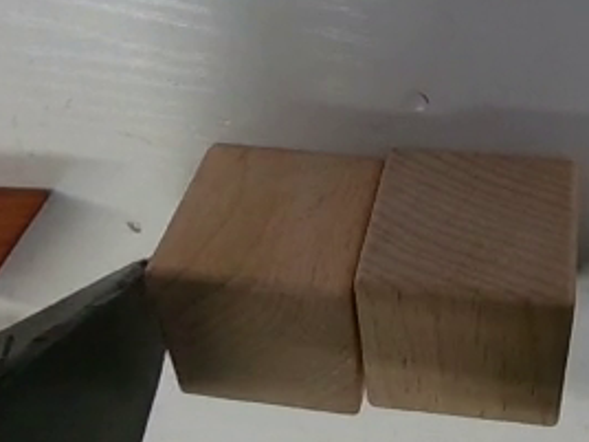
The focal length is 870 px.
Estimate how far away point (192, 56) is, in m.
0.131
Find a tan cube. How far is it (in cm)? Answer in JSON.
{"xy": [253, 264], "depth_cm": 12.2}
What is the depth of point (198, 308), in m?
0.125
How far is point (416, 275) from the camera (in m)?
0.117
